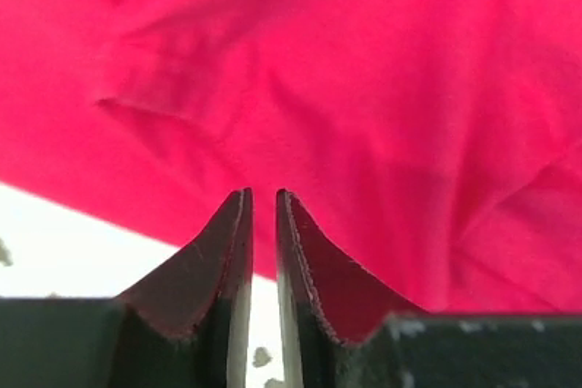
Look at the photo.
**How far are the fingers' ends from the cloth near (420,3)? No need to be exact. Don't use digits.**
eight centimetres

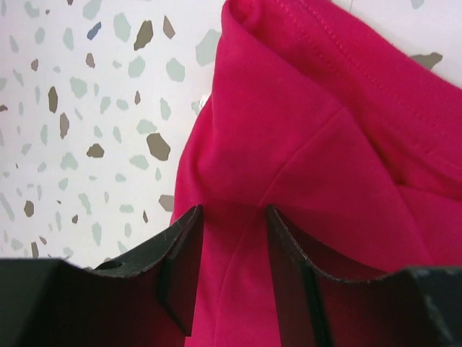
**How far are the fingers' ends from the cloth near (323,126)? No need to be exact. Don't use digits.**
six centimetres

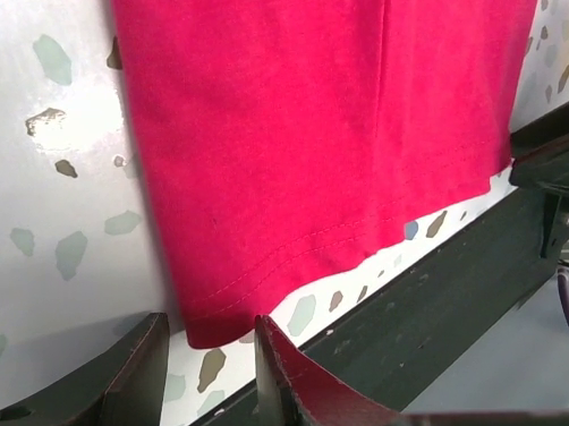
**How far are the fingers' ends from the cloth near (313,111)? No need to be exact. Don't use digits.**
eight centimetres

